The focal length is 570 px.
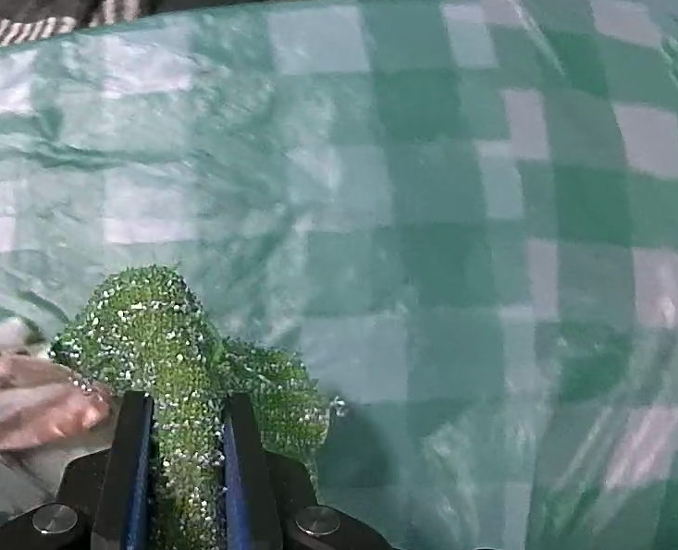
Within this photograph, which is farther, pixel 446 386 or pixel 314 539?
pixel 446 386

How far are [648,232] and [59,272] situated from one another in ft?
0.755

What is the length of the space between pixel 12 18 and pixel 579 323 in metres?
0.527

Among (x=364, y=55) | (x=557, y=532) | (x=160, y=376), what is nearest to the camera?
(x=160, y=376)

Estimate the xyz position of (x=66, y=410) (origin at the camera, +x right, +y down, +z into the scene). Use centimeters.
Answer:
(-8.6, 4.5, 16.5)

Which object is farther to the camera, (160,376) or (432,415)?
(432,415)

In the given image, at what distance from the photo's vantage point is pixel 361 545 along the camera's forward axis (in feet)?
0.248

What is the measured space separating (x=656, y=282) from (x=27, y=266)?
24.6cm

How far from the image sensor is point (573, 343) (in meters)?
0.196

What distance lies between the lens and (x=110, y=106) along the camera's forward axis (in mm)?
207

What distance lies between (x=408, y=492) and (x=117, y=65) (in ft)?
0.652

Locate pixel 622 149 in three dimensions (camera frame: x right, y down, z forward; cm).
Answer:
(11.7, -4.8, 20.7)

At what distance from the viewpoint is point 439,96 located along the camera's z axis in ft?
0.686

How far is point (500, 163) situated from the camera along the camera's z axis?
20.5 cm

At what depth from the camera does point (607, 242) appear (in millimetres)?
201

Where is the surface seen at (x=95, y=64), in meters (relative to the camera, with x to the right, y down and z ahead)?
(-0.097, -0.089, 0.210)

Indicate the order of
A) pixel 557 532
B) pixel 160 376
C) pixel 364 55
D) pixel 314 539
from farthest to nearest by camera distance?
pixel 364 55, pixel 557 532, pixel 160 376, pixel 314 539

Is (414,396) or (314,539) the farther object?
(414,396)

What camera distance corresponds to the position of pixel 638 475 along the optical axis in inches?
7.42

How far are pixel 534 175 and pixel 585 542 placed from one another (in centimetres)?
13.6

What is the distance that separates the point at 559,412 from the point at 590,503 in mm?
38

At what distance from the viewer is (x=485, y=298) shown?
19.8cm

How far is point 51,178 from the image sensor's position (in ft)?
0.665
